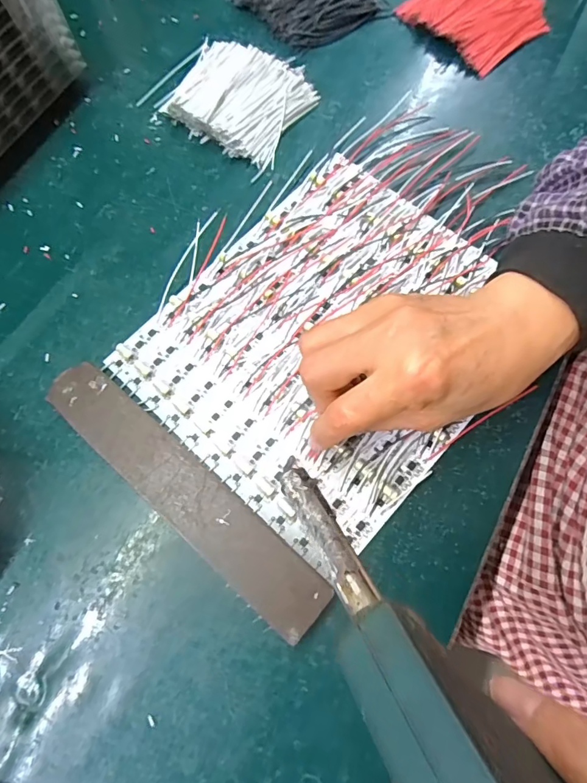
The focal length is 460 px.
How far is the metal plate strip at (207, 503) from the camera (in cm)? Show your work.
Edges: (65, 372), (315, 622)
Real span ≈ 20.3 cm
Span in the image = sqrt((315 - 65)^2 + (622 - 372)^2) = 354 px
Distance from the camera = focal length * real span / span in the image = 460 * 20.3 / 354 = 26.4 cm
